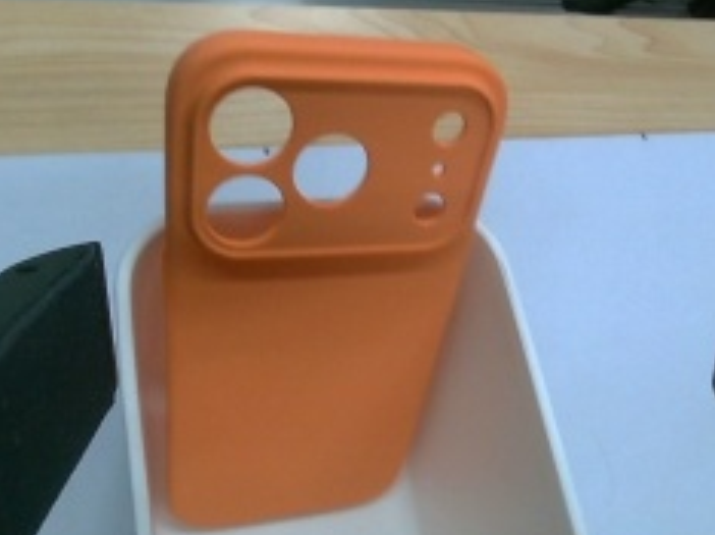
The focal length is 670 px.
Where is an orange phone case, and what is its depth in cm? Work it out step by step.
Pixel: (310, 285)
Edge pixels: (165, 276), (458, 283)
Size in the image = √((458 - 165)² + (283 - 276)²) = 293 px
True size ≈ 7.5 cm
Distance from the camera = focal length · true size / size in the image = 670 · 7.5 / 293 = 17.2 cm
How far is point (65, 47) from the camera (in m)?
0.311
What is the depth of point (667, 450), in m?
0.274
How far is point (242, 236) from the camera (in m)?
0.151
